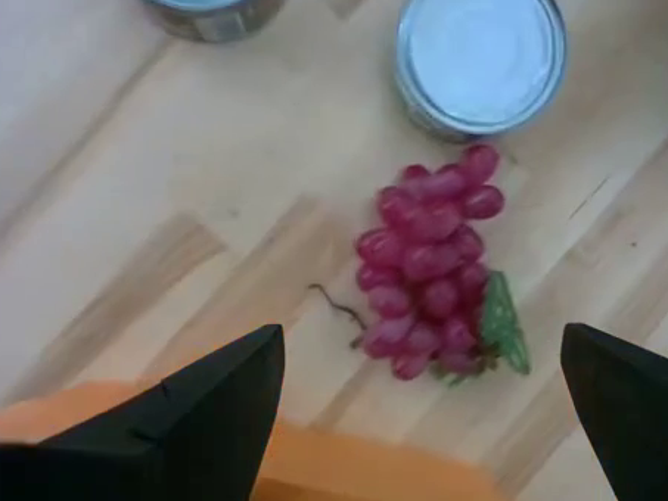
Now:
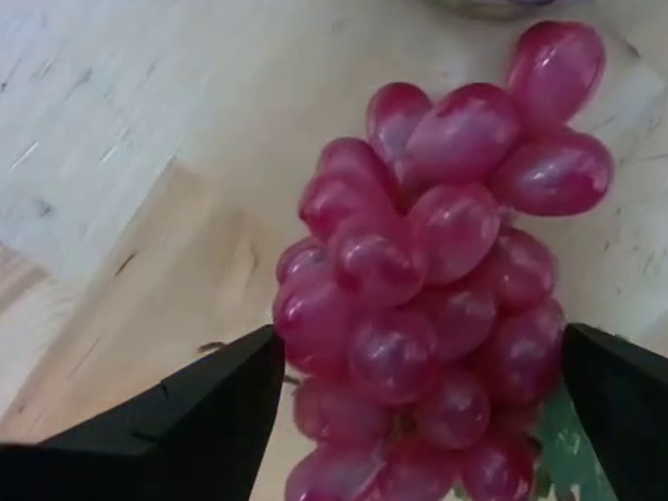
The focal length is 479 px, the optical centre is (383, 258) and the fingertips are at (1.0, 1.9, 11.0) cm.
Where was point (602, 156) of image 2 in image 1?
[499, 194]
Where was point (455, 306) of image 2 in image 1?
[443, 248]
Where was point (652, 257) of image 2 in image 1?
[530, 256]
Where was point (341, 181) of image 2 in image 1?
[398, 196]
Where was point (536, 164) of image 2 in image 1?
[473, 196]
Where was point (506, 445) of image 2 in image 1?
[464, 318]
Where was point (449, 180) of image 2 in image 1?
[440, 200]
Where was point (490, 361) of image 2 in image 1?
[457, 277]
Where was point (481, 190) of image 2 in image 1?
[452, 204]
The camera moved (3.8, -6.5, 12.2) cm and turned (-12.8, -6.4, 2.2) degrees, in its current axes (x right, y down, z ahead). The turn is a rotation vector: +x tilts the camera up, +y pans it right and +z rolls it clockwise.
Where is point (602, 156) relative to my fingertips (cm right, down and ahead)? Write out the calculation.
In image 1: (499, 194)
Lens distortion: small
With the camera's turn undone = (499, 194) rotated by (12.8, 6.4, -2.2) degrees = (562, 69)
Disparity in y = 69 - 156 = -87 px
Pixels from centre = 69 - 258 = -189 px
Depth = (focal length × move down - pixels from centre × move ahead) / disparity = (479 × (-6.5) - (-189) × 12.2) / (-87) = (-3113.5 - (-2305.8)) / (-87) = -807.7 / (-87) = 9.3 cm
Right of the camera = (x - centre x) × depth / focal length = (602 - 383) × 9.3 / 479 = 4.3 cm
Down from the camera = (y - centre y) × depth / focal length = (156 - 258) × 9.3 / 479 = -2.0 cm
From the fingertips = (right, down, depth) - fingertips = (4.3, -2.0, 9.3) - (1.0, 1.9, 11.0) = (3.3, -3.9, -1.7) cm
Is that point where the fingertips would close? no
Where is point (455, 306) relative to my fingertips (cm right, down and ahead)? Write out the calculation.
In image 1: (443, 248)
Lens distortion: small
With the camera's turn undone = (443, 248) rotated by (12.8, 6.4, -2.2) degrees = (499, 134)
Disparity in y = 134 - 306 = -172 px
Pixels from centre = 134 - 258 = -124 px
Depth = (focal length × move down - pixels from centre × move ahead) / disparity = (479 × (-6.5) - (-124) × 12.2) / (-172) = (-3113.5 - (-1512.8)) / (-172) = -1600.7 / (-172) = 9.3 cm
Right of the camera = (x - centre x) × depth / focal length = (455 - 383) × 9.3 / 479 = 1.4 cm
Down from the camera = (y - centre y) × depth / focal length = (306 - 258) × 9.3 / 479 = 0.9 cm
From the fingertips = (right, down, depth) - fingertips = (1.4, 0.9, 9.3) - (1.0, 1.9, 11.0) = (0.4, -1.0, -1.7) cm
Is that point where the fingertips would close? maybe
